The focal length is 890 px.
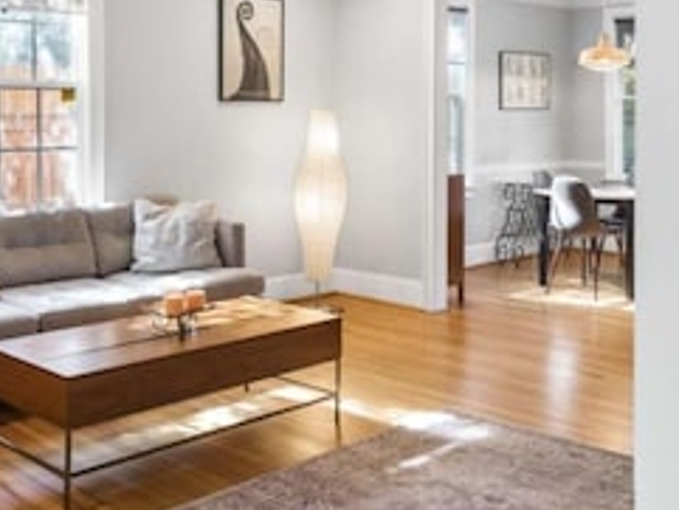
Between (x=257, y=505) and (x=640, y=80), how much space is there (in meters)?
2.27

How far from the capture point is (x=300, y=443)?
3.67 meters

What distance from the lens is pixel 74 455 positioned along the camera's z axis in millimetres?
3582

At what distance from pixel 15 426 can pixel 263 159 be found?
264 centimetres

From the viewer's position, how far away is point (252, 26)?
19.0 ft

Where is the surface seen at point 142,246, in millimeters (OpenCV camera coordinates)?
(-1055, -68, 4956)

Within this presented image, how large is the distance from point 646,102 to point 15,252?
396cm

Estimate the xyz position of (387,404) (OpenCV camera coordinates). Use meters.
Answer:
(0.22, 0.64, 4.11)

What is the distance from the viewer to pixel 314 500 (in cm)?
311

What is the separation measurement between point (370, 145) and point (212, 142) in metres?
1.10

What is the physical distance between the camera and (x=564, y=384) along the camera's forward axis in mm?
4351

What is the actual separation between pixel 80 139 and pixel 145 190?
0.52 metres

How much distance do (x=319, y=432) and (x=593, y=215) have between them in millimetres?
3047

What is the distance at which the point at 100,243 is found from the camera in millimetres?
4913

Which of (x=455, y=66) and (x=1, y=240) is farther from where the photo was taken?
(x=455, y=66)

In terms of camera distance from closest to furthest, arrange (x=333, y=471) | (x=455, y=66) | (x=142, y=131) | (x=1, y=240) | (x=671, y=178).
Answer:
(x=671, y=178), (x=333, y=471), (x=1, y=240), (x=142, y=131), (x=455, y=66)

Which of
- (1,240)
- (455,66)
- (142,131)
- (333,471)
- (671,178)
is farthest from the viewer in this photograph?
(455,66)

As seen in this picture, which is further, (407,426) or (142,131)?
(142,131)

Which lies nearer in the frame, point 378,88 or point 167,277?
point 167,277

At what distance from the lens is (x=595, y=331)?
532 centimetres

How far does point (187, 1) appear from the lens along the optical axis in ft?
18.0

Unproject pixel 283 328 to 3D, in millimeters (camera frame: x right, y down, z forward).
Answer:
(-218, 277, 3697)

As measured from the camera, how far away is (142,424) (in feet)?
12.8
